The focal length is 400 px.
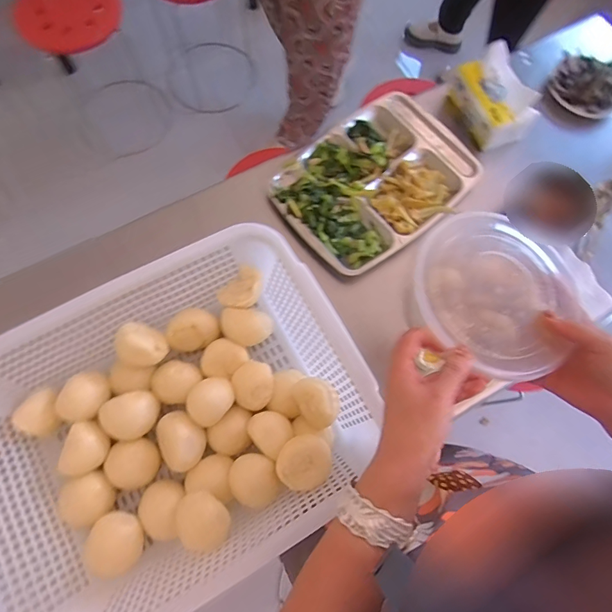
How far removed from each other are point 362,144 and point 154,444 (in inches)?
23.31

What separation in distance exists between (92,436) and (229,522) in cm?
21.9

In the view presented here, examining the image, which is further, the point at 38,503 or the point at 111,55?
the point at 111,55

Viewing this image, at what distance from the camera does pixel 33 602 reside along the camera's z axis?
1.461 feet

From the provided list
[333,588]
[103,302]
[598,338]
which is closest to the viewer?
[333,588]

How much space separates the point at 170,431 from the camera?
21.33 inches

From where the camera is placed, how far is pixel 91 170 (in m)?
1.568

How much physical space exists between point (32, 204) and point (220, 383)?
56.14 inches

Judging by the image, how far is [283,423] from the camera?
0.549 metres

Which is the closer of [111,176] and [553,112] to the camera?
[553,112]

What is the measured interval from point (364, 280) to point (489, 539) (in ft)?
1.653

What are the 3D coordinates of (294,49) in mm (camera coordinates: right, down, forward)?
(-33, -713, 1121)

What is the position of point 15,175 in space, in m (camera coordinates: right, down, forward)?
(-1.058, -0.476, 1.470)

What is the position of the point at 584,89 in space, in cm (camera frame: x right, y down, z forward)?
(53.9, -41.9, 78.0)

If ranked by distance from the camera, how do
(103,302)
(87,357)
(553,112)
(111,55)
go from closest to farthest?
1. (103,302)
2. (87,357)
3. (553,112)
4. (111,55)

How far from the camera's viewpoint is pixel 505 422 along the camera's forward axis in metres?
1.271

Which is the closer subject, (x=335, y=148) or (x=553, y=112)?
(x=335, y=148)

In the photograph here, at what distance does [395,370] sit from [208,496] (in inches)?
12.21

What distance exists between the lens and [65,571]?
1.639 feet

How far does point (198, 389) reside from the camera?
0.542m

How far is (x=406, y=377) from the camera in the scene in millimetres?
337

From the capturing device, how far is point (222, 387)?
1.807 ft

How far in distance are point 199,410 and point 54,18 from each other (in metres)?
1.249
